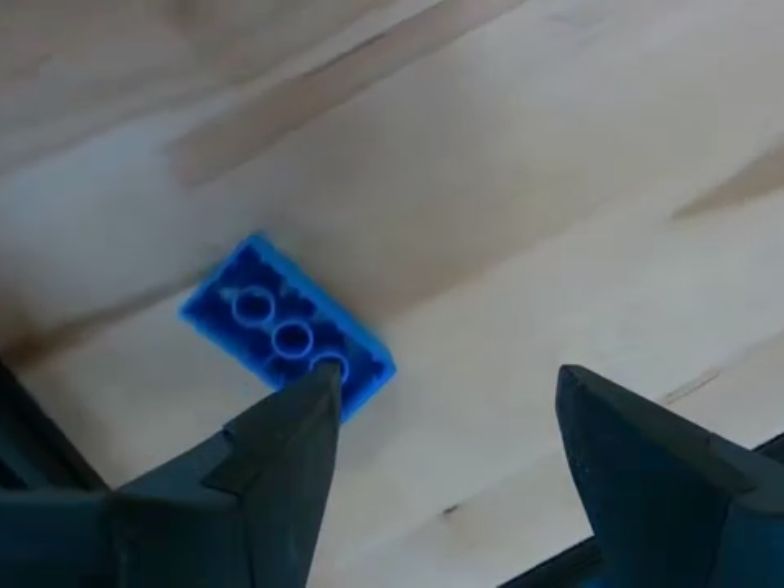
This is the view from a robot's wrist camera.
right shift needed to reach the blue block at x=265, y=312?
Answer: nope
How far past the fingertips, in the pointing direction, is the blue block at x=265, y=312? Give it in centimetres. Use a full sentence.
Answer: The approach depth from the fingertips to the blue block at x=265, y=312 is about 6.0 centimetres.
